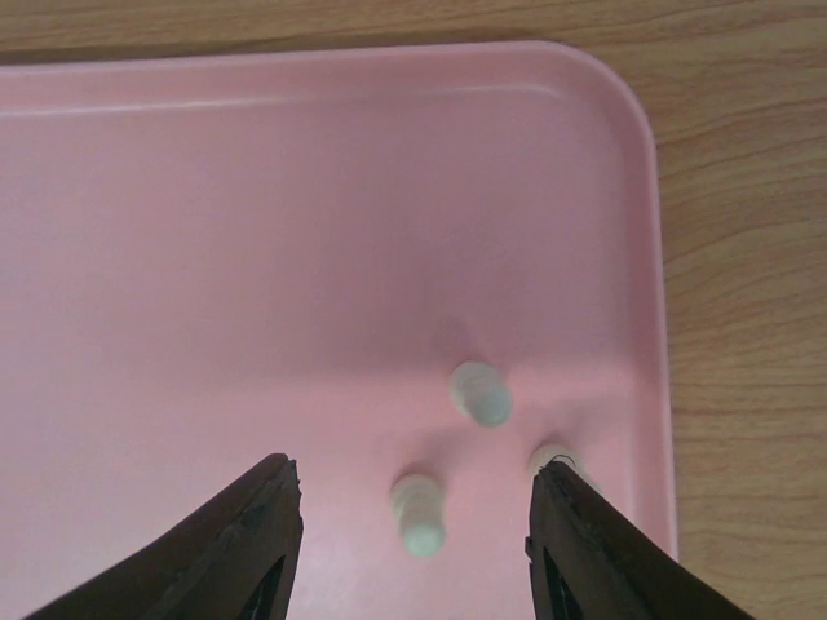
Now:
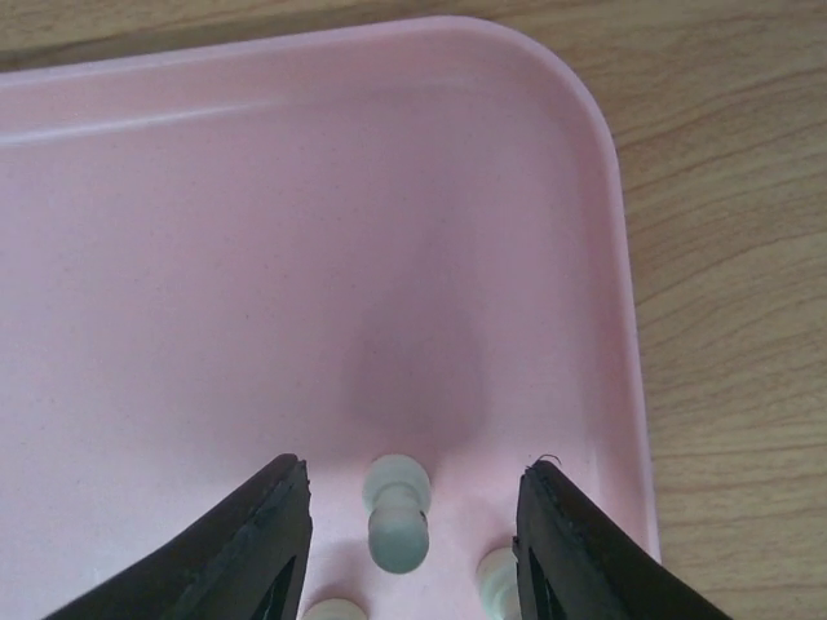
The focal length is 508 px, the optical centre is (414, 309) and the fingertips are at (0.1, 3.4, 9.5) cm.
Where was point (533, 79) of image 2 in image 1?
[592, 87]
